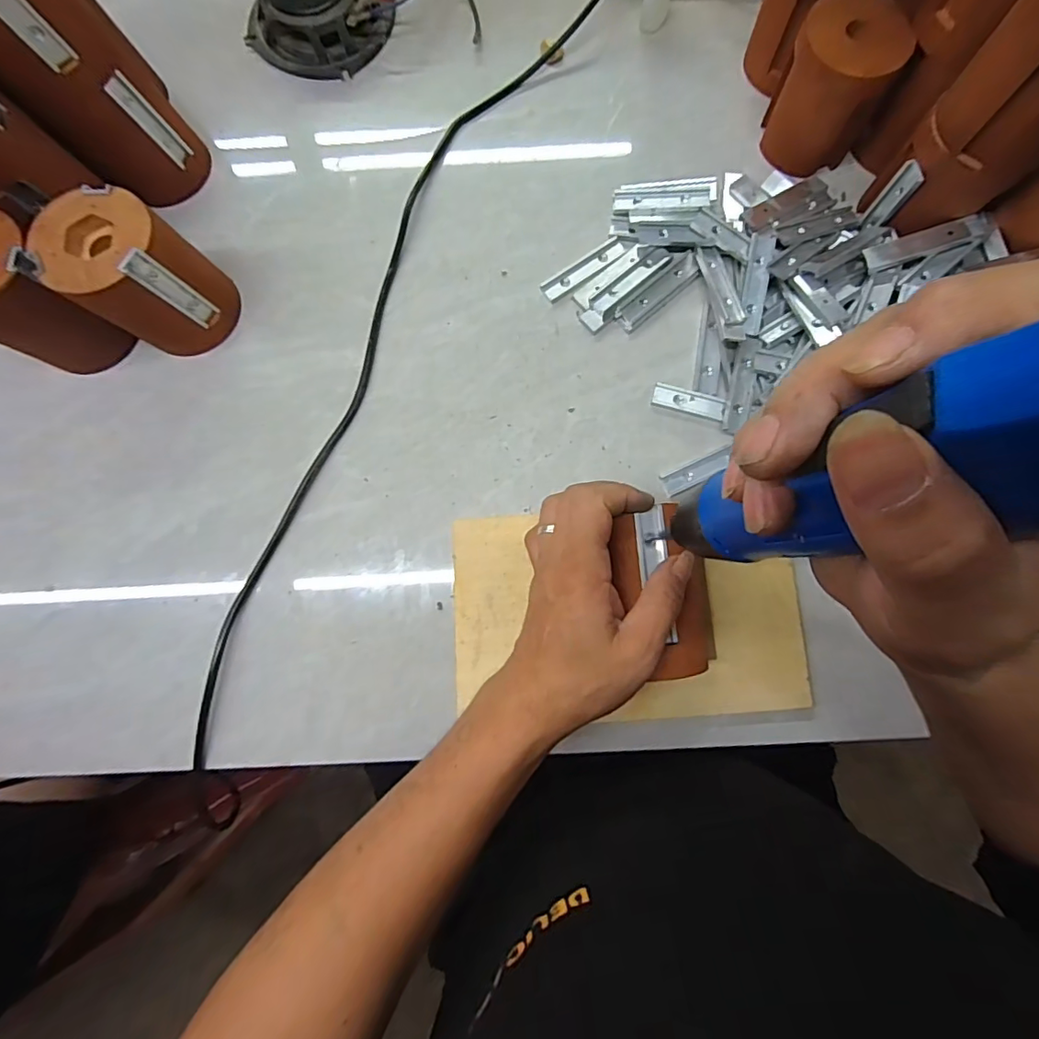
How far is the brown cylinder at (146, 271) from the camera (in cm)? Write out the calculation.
Endpoints: (38, 214), (237, 325)
Real size: about 16.7 cm
Size in pixels = sqrt((237 - 38)^2 + (325 - 214)^2) = 228 px
Focal length: about 530 px
Distance from the camera = focal length * real size / size in pixels = 530 * 16.7 / 228 = 38.8 cm
